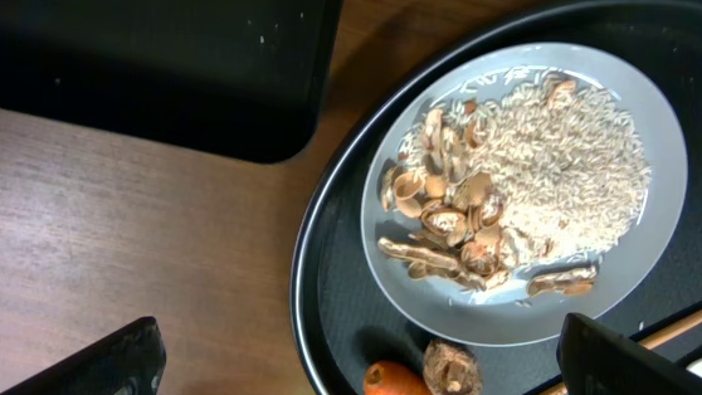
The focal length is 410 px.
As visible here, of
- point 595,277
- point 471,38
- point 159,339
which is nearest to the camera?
point 159,339

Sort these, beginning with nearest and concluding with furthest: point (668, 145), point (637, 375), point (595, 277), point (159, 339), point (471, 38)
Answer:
point (637, 375) < point (159, 339) < point (471, 38) < point (668, 145) < point (595, 277)

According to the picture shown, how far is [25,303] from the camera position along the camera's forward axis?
278 millimetres

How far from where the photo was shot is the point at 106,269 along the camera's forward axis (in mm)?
268

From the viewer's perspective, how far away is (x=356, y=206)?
0.820 ft

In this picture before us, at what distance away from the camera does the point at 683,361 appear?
0.295 metres

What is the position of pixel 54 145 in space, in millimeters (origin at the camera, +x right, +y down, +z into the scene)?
(-170, -30, 238)

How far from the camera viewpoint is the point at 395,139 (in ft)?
0.726

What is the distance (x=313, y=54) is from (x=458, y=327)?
0.634 feet

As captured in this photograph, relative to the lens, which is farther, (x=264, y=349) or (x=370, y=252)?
(x=264, y=349)

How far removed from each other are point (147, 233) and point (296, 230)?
0.093m

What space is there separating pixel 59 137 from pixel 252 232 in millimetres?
121

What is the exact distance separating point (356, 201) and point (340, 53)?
8.6 centimetres

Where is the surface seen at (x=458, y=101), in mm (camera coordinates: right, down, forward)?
(58, -52, 220)

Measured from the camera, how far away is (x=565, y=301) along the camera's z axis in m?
0.274

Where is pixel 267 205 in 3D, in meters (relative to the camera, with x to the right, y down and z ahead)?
(-0.051, 0.005, 0.252)

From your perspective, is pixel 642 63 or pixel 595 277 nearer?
pixel 642 63

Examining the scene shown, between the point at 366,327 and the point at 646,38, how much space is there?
0.794ft

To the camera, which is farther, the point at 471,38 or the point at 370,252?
the point at 370,252

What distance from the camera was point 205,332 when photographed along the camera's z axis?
0.942 ft

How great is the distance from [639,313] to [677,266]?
4.2 centimetres

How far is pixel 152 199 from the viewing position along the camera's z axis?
25.1 cm

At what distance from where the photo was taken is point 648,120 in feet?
0.727
